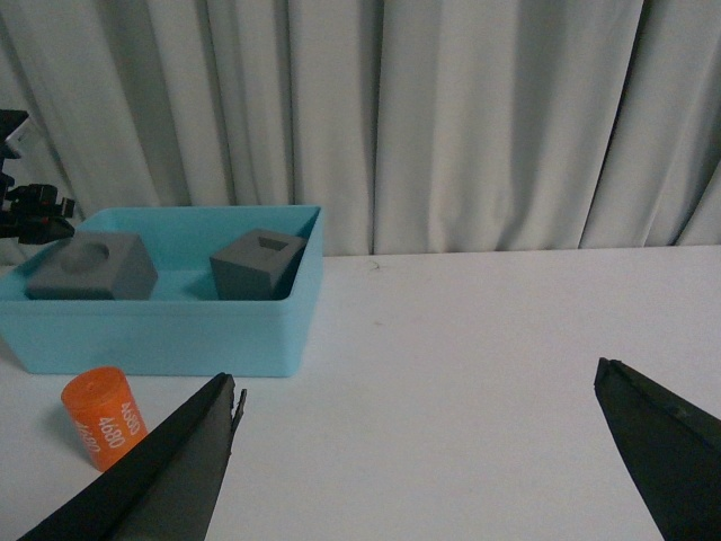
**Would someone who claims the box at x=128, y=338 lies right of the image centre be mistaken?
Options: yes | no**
yes

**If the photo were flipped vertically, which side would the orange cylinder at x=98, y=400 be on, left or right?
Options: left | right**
left

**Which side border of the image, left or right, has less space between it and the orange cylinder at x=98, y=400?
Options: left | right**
left

